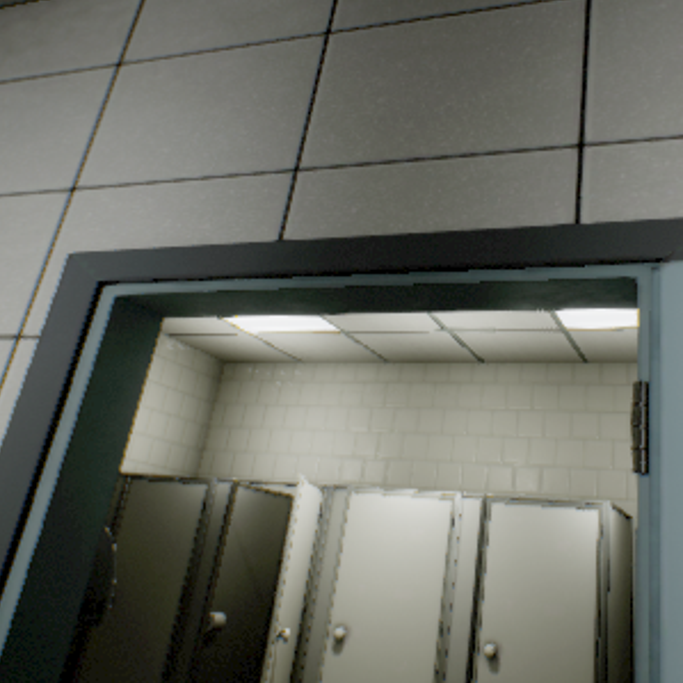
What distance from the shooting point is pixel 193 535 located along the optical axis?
6558mm

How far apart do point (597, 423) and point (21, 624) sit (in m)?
5.22

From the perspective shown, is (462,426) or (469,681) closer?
(469,681)

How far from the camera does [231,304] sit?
2.18m

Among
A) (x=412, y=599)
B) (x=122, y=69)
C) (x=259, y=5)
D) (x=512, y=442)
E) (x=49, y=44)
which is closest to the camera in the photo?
(x=259, y=5)

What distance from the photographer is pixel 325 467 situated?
296 inches

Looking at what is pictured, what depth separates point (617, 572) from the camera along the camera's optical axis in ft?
17.1

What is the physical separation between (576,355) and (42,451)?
5.04 meters

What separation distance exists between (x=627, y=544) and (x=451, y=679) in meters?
1.66

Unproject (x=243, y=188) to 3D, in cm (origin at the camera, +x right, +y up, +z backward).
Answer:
(-26, 45, -216)

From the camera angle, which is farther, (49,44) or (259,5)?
(49,44)

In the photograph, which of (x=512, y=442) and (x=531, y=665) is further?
(x=512, y=442)

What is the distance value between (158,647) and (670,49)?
6009 millimetres

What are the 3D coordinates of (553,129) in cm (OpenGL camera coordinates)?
(53, 54, -173)

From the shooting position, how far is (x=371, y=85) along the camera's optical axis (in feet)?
6.77

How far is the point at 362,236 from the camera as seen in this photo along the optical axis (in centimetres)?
188

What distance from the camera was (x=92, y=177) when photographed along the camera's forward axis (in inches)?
97.7

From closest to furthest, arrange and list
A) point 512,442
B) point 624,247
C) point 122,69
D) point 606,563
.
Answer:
point 624,247, point 122,69, point 606,563, point 512,442

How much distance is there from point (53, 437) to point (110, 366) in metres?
0.22

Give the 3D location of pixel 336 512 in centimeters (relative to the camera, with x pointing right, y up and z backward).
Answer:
(3, -128, -598)

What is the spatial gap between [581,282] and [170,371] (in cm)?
660

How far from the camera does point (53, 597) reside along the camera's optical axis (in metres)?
2.13

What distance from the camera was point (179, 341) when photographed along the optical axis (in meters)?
7.92
